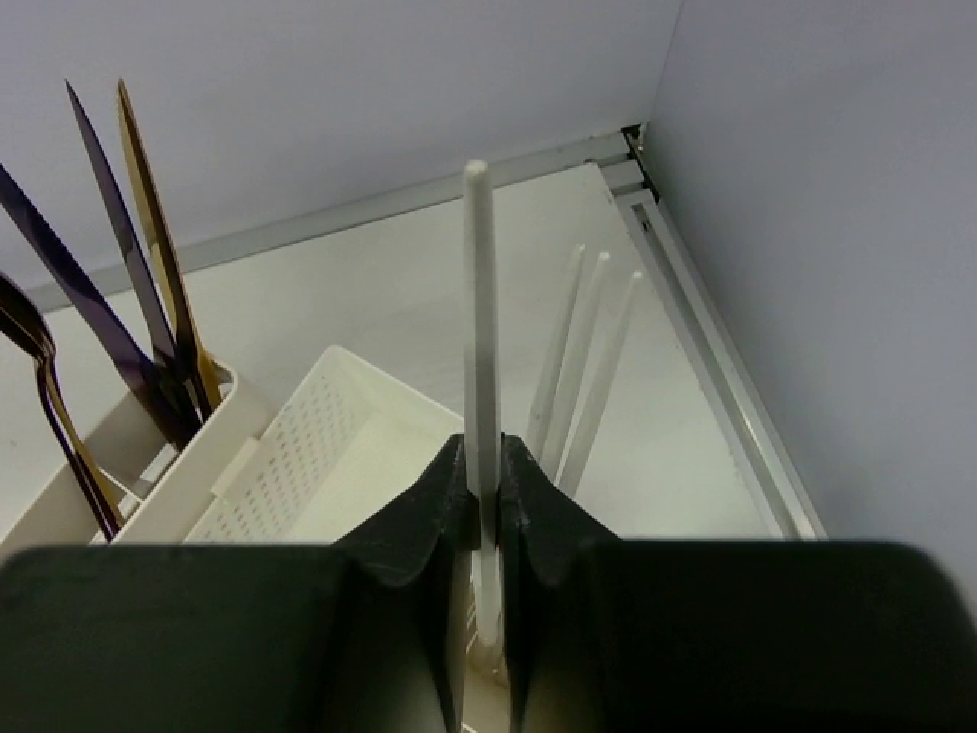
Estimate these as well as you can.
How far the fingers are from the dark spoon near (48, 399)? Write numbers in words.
Seven inches

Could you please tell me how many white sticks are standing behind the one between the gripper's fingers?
Three sticks

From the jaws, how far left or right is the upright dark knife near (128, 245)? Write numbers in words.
Five inches to the left

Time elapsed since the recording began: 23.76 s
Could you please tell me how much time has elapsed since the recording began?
23.76 seconds

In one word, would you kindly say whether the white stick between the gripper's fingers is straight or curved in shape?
Straight

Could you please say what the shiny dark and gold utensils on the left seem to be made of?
They seem to be made of metal.

